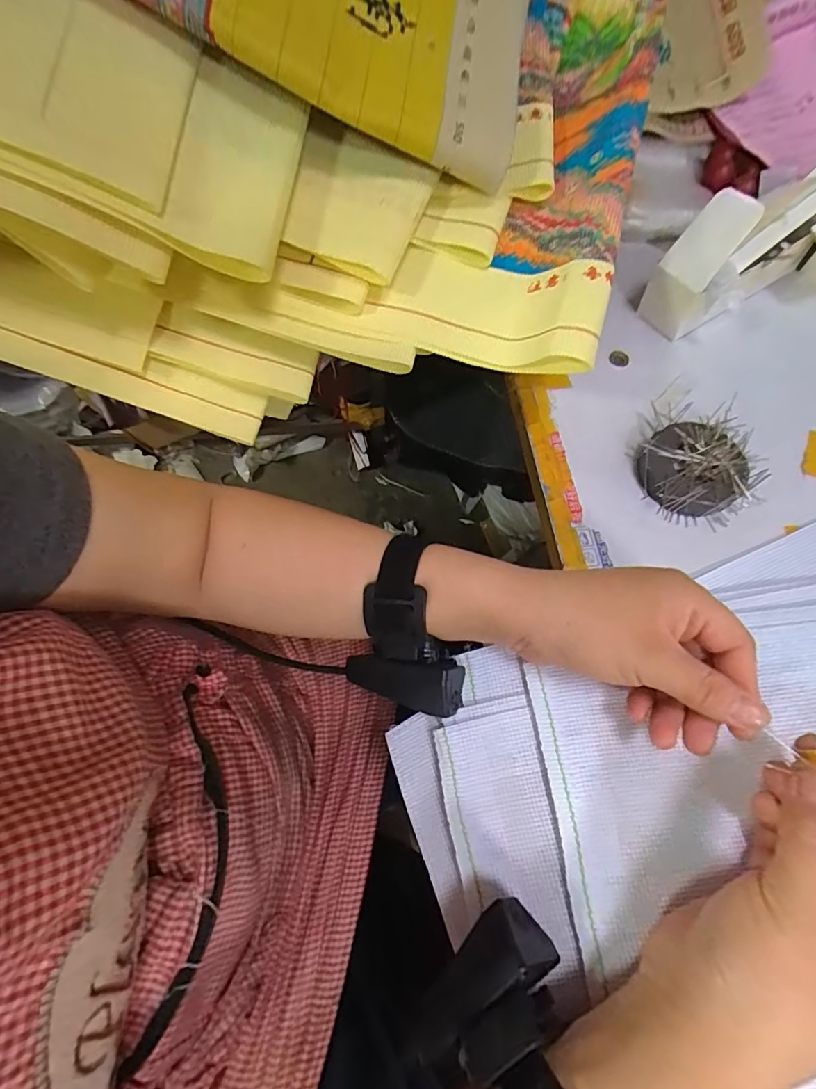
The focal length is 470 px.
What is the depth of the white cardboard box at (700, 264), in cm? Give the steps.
Opposite edges: (736, 190), (660, 334)
Physical size ≈ 12.1 cm
Size in pixels = √((736 - 660)² + (334 - 190)²) = 163 px
Depth = focal length × physical size / size in pixels = 470 × 12.1 / 163 = 34.9 cm
